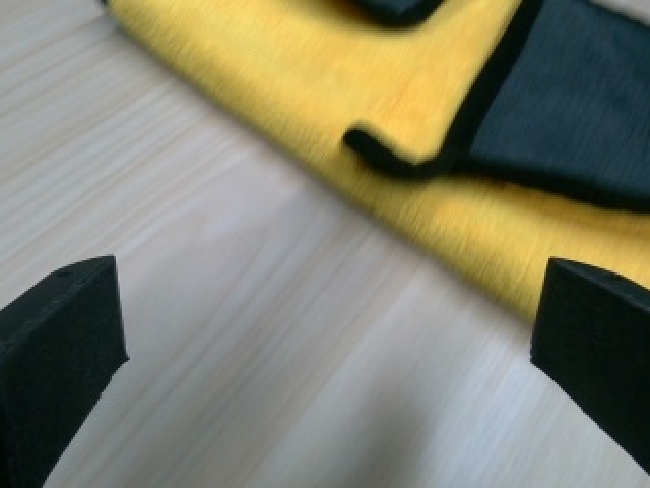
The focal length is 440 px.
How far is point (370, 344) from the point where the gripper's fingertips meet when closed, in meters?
0.037

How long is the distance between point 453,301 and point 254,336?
0.066 m

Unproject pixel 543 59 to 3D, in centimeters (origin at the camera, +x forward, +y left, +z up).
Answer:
(20.5, -9.7, 8.2)

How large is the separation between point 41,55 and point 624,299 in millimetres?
223

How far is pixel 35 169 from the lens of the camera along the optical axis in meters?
0.154

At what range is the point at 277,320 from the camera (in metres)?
0.139

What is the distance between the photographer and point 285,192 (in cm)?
16.3

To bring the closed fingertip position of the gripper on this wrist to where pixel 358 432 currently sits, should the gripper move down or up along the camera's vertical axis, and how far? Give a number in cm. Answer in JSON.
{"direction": "down", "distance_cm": 4.6}

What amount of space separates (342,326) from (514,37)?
0.521 ft

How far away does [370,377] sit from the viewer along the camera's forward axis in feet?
0.440

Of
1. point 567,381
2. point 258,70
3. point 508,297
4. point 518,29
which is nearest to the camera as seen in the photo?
point 567,381

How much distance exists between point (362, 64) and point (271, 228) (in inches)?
3.43

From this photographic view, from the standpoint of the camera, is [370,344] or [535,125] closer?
[370,344]

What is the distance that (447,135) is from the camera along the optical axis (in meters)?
0.171

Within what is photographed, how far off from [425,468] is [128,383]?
0.286ft

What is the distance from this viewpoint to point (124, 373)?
0.408 ft

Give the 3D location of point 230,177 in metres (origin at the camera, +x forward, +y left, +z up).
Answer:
(0.163, 0.036, 0.025)

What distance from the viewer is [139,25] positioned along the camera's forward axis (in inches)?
6.94

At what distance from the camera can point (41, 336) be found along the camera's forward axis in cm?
6.0

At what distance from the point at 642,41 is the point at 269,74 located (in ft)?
0.615

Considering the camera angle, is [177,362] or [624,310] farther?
[177,362]

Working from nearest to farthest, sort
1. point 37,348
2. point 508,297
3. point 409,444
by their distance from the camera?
point 37,348 → point 409,444 → point 508,297

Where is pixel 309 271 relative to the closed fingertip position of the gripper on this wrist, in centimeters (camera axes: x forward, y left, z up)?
(3.4, 0.5, -0.2)

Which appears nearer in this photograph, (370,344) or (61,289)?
(61,289)

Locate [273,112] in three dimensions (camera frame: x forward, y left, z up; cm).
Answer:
(16.3, 2.0, 4.9)

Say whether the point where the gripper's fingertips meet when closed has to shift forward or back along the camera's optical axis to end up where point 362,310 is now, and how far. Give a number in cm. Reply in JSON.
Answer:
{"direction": "forward", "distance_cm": 3.0}

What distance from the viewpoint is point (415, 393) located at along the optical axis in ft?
0.438
